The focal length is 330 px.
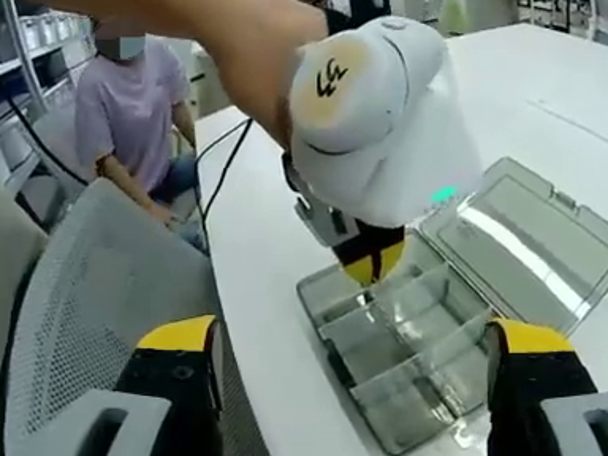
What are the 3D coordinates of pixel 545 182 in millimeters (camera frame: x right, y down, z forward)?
(215, -33, 241)

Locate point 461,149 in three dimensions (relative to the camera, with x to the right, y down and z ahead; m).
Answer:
(0.056, -0.027, 0.108)

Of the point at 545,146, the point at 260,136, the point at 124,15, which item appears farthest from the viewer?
the point at 260,136

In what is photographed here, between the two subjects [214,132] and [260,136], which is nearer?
[260,136]

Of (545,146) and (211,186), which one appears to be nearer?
(545,146)

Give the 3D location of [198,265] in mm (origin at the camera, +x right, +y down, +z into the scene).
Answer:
(-126, 47, 387)

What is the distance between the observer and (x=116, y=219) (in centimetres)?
30.5

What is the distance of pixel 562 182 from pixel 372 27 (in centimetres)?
38.5

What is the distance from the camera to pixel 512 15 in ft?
9.720

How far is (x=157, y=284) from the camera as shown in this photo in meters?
0.317

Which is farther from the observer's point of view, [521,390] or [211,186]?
[211,186]

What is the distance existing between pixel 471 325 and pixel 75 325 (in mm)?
293

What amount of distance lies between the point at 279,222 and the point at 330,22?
292mm

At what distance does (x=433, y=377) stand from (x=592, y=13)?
2438mm

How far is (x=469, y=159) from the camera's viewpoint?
11.1 centimetres

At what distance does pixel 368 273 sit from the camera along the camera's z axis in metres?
0.241

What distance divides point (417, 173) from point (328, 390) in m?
0.209

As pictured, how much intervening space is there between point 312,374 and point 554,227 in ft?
0.781

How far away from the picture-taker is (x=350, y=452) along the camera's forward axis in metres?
0.207

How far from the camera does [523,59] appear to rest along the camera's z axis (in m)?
0.626

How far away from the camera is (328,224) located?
0.199 m

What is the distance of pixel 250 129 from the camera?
65.0cm

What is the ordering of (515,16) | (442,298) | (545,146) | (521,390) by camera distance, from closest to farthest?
(521,390)
(442,298)
(545,146)
(515,16)
